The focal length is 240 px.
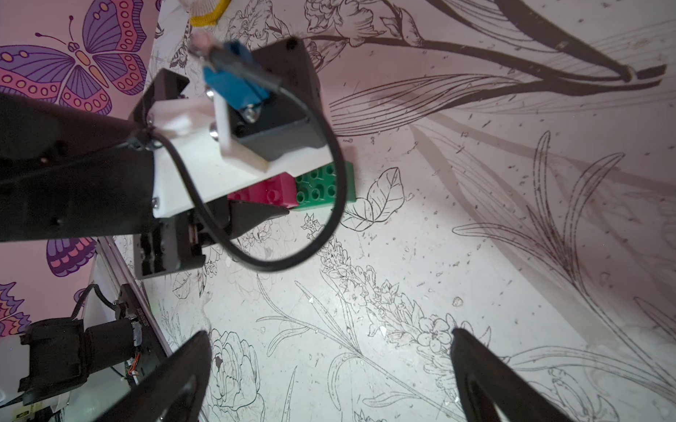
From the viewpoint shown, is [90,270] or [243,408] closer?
[243,408]

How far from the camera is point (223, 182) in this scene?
103mm

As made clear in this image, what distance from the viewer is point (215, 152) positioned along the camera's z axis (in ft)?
0.302

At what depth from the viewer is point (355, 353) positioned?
0.655 feet

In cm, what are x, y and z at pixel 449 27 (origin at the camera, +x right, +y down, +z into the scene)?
(7.7, -11.8, 16.9)

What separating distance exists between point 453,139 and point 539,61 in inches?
2.24

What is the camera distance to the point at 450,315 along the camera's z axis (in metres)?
0.164

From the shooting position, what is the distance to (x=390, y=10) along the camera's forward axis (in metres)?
0.193

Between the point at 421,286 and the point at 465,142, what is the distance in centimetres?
9.5

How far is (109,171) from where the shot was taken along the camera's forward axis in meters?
0.102

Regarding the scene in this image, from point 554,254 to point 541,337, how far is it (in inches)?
1.70

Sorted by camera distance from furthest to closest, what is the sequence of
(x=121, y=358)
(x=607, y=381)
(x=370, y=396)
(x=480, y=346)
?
(x=121, y=358) → (x=370, y=396) → (x=607, y=381) → (x=480, y=346)

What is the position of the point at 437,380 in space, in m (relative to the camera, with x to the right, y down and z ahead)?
(0.065, 0.104, 0.167)

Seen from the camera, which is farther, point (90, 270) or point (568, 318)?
point (90, 270)

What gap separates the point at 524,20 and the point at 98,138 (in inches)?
9.20

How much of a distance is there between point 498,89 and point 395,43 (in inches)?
3.28

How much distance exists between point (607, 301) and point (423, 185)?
0.105m

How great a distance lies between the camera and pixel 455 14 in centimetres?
16.7

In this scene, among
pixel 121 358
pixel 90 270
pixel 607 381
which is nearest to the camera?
pixel 607 381

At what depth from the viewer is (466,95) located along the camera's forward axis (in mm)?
163

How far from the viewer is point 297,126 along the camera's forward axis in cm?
8.1

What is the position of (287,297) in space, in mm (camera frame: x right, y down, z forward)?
(-50, 79, 241)

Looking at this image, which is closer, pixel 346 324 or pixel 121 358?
pixel 346 324
